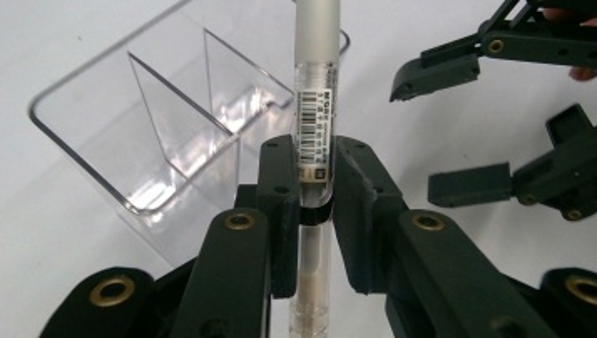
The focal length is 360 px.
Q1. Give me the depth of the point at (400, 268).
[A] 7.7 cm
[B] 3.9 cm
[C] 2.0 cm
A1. A

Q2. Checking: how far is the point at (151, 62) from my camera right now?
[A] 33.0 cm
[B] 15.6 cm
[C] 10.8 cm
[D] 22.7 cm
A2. B

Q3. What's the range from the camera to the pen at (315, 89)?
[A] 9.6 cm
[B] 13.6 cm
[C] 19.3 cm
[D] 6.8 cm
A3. A

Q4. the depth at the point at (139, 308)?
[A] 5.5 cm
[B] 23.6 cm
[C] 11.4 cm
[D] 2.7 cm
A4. A

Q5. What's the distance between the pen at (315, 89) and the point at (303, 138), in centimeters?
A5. 1.3 cm

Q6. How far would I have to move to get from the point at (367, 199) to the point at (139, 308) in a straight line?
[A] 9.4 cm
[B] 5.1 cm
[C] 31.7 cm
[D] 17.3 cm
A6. B

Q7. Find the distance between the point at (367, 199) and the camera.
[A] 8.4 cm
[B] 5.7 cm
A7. A

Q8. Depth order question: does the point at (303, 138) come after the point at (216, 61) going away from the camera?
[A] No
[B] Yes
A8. A

